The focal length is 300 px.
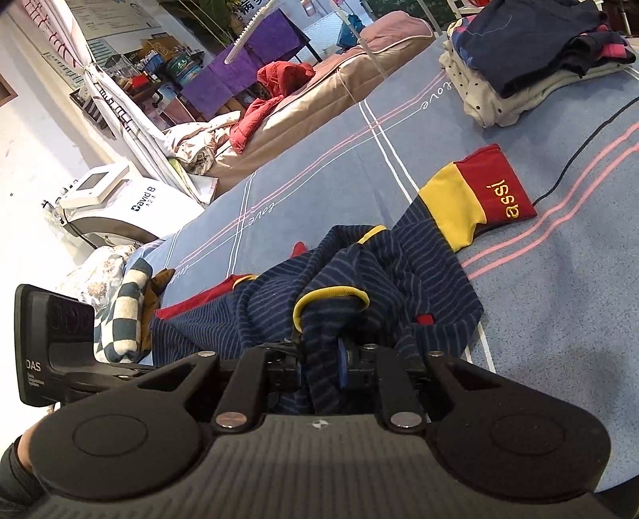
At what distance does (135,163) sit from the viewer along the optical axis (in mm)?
1185

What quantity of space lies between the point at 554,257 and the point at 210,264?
1.655 ft

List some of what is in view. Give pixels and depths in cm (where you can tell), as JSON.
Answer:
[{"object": "checked cloth", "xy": [123, 315], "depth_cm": 45.9}, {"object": "black cable", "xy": [574, 157]}]

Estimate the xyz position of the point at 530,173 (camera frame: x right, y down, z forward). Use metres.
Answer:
(0.176, -0.074, 0.199)

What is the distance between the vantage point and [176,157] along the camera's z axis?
47.40 inches

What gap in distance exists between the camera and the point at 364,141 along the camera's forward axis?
1.382 ft

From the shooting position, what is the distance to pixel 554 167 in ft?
0.583

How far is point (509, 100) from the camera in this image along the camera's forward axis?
0.208m

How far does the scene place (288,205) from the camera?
453 mm

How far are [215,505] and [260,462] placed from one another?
13 millimetres

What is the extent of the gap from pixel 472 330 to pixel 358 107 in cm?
49.3

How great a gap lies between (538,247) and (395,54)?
1.063 m

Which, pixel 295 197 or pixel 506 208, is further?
pixel 295 197

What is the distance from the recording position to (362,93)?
101.2cm

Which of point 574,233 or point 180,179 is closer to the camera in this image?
point 574,233

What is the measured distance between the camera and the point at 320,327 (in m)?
0.127

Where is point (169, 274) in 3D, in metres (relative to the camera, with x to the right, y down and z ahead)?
(-0.343, 0.028, 0.608)

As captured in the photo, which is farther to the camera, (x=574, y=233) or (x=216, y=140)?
(x=216, y=140)
